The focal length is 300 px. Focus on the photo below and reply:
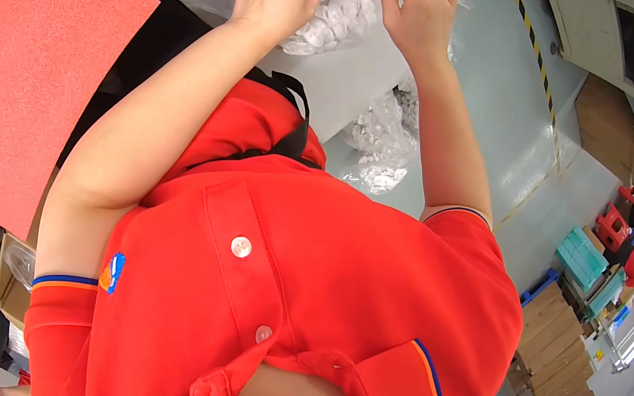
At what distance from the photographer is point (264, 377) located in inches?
5.85

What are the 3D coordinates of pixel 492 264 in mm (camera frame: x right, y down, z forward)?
(154, 56, 221)

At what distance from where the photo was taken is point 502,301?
186mm

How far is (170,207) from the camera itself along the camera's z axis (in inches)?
6.35

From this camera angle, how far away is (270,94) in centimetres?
34.6

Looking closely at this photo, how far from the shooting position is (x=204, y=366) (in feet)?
0.428

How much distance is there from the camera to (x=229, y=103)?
0.285 m

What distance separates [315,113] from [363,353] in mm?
628

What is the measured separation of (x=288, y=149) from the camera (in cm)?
31.2

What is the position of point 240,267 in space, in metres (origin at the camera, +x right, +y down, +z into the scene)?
(-0.042, 0.039, 0.160)

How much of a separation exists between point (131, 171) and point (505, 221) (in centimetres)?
216.3

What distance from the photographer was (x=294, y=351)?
0.152 m

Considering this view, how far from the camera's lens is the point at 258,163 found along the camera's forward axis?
0.257 metres

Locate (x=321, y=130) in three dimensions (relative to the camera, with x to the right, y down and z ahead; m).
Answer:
(0.015, -0.170, 0.746)
